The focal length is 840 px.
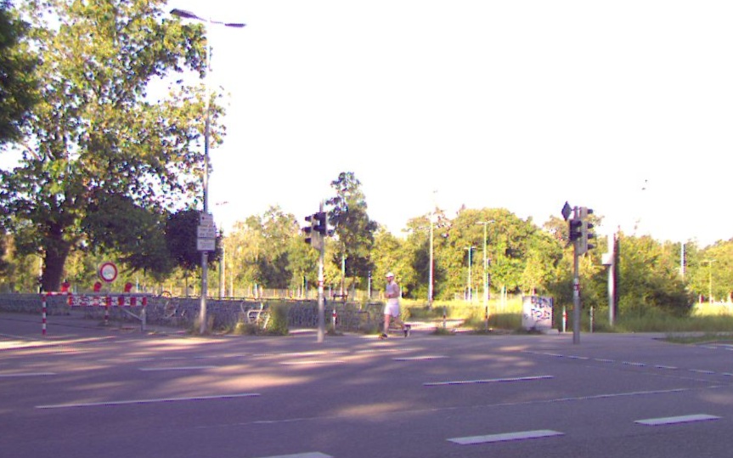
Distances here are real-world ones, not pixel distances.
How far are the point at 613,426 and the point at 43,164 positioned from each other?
54.9 m

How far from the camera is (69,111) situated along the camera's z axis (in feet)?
214

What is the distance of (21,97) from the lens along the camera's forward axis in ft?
85.7

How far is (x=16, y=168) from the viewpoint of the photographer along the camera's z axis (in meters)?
61.3

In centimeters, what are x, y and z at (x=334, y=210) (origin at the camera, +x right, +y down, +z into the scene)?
(-153, -79, 3742)

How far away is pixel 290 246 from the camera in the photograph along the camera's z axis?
7230 cm

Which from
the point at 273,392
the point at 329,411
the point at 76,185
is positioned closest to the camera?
the point at 329,411

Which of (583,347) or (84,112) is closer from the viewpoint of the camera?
(583,347)

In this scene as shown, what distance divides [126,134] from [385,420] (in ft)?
187

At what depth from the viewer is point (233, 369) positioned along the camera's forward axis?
41.9 ft

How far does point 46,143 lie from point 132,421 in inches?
2493

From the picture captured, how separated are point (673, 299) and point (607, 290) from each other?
266 inches

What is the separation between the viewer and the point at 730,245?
8208 centimetres

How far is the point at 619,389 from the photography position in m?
12.5

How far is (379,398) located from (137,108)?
5402cm

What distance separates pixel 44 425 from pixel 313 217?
14.0 meters

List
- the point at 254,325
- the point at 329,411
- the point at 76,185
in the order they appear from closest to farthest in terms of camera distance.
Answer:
the point at 329,411, the point at 254,325, the point at 76,185

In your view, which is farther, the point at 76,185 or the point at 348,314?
the point at 76,185

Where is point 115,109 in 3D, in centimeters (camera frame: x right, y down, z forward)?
(-1841, -846, 5981)

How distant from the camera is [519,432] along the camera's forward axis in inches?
332

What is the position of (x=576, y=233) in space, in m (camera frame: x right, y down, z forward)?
(5.44, 0.14, 23.28)

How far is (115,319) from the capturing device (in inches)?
1059

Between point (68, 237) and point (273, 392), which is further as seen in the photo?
point (68, 237)
